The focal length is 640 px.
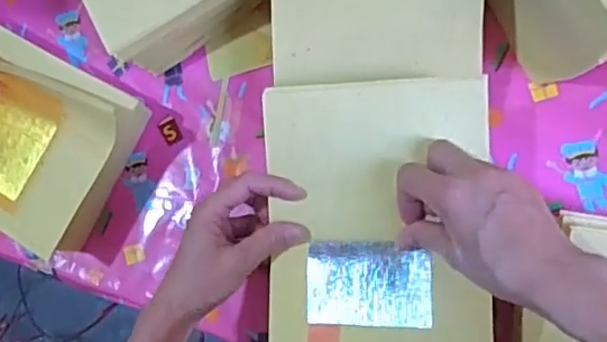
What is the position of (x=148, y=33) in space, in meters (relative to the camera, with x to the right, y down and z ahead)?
(-0.139, -0.121, 0.561)

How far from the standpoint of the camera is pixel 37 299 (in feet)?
4.670

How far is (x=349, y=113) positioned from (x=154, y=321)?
209 millimetres

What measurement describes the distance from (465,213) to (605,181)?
21.7cm

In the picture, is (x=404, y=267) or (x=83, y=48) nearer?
(x=404, y=267)

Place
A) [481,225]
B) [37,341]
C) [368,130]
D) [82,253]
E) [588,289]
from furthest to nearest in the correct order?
[37,341] → [82,253] → [368,130] → [481,225] → [588,289]

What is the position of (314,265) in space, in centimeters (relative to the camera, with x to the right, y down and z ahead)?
(0.7, 7.4, 49.6)

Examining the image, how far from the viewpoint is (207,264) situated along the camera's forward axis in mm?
473

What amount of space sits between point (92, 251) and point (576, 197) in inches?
17.49

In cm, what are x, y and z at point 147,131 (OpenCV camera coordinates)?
(-15.7, -3.9, 62.7)

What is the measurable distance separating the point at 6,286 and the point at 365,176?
1.232m

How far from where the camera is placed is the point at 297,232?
492 mm

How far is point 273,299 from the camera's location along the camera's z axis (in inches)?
19.48

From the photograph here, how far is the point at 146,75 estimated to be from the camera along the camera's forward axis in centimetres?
63.2

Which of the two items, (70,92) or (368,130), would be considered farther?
(70,92)

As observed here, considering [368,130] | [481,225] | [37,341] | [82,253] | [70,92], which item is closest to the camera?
[481,225]

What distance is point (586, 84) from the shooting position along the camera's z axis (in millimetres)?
580

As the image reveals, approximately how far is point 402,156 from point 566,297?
0.518ft

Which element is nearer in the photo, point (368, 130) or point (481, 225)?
point (481, 225)

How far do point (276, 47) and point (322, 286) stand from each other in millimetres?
199

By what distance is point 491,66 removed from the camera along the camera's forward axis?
0.583m

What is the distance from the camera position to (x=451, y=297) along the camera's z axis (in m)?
0.478

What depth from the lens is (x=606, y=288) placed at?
14.57 inches
